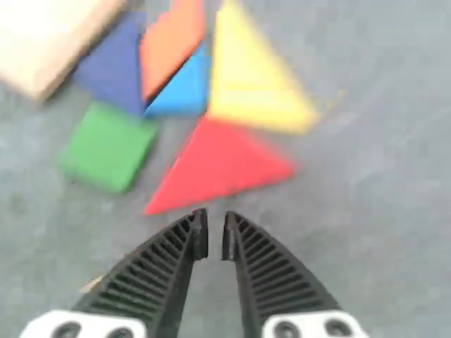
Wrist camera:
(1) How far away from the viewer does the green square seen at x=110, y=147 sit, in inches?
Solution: 6.3 inches.
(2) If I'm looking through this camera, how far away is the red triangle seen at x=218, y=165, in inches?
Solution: 7.0 inches.
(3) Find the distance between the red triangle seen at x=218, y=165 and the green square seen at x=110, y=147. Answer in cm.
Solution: 5.7 centimeters.
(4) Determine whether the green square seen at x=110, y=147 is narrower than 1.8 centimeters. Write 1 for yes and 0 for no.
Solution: 0
